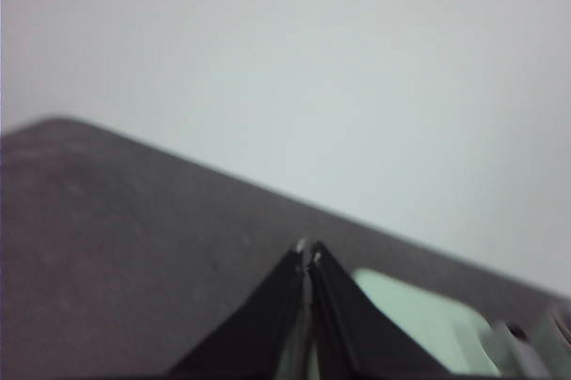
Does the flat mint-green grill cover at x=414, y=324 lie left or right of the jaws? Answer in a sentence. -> With the gripper as reference, the flat mint-green grill cover at x=414, y=324 sits to the right.
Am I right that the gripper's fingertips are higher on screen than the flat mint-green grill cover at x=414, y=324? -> Yes.
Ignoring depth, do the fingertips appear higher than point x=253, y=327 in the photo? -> Yes.
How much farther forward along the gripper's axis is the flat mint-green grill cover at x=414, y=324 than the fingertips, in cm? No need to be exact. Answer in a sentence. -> The approach depth from the fingertips to the flat mint-green grill cover at x=414, y=324 is about 22 centimeters.
